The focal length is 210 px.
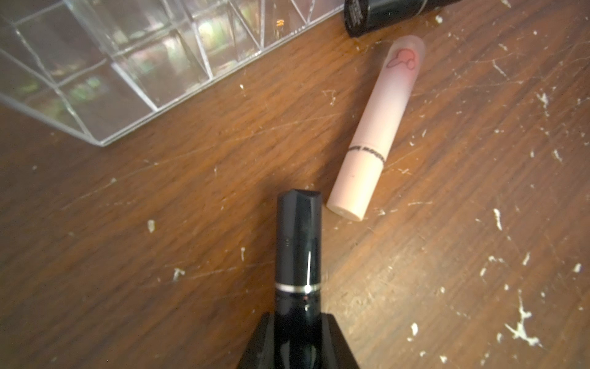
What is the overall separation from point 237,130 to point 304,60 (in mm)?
54

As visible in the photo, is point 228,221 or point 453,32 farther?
point 453,32

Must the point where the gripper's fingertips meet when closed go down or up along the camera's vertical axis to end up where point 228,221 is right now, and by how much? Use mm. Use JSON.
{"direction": "up", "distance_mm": 40}

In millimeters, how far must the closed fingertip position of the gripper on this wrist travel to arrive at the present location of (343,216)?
53

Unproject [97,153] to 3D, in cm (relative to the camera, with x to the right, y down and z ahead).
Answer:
(-9.1, -2.0, 9.5)

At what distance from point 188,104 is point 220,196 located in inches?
1.82

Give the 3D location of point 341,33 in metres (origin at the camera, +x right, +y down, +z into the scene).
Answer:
(0.027, -0.092, 0.123)

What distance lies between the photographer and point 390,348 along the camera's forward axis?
0.374 feet

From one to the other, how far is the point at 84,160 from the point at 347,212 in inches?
4.90

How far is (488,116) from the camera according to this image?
0.453ft

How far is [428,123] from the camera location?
129 mm

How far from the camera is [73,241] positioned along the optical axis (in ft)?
0.300

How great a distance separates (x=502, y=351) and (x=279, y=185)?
0.167m

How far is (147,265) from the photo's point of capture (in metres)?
0.096

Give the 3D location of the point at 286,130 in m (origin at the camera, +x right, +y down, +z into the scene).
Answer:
(-0.005, -0.035, 0.112)

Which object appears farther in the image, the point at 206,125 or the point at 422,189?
the point at 422,189

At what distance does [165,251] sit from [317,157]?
0.286ft

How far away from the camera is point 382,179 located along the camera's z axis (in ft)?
0.395

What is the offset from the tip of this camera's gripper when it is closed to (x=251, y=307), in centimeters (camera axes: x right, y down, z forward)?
(-2.2, -0.1, 0.7)

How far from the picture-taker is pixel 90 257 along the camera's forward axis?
0.302 feet

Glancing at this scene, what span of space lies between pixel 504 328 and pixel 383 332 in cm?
8.4

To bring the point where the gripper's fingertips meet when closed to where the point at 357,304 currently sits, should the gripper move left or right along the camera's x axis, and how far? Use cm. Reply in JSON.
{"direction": "right", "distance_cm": 3.3}

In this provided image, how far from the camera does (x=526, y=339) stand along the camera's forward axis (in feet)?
0.430

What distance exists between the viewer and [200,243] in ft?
0.329

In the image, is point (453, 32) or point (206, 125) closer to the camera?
point (206, 125)
